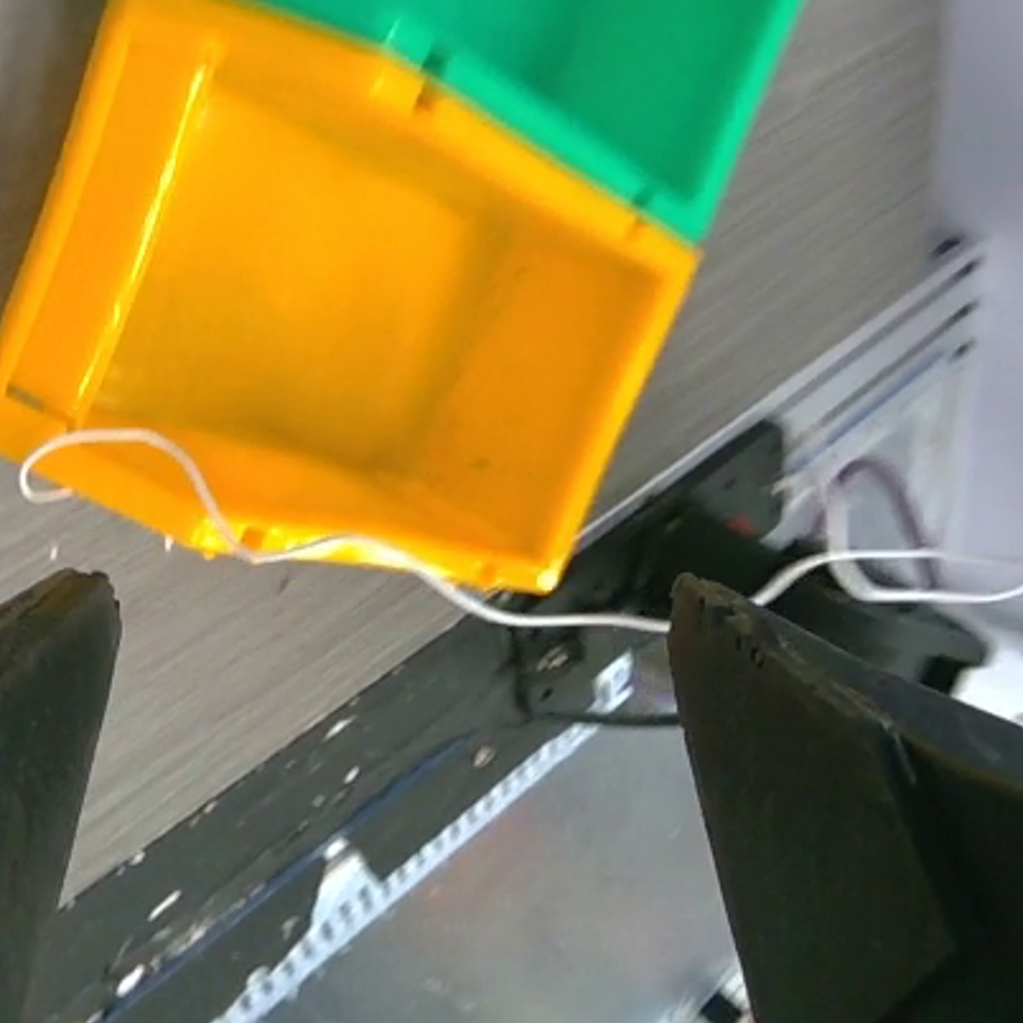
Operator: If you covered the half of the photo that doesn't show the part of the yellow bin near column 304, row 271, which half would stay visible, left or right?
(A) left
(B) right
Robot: A
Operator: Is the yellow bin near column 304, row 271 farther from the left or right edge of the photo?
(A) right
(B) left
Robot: A
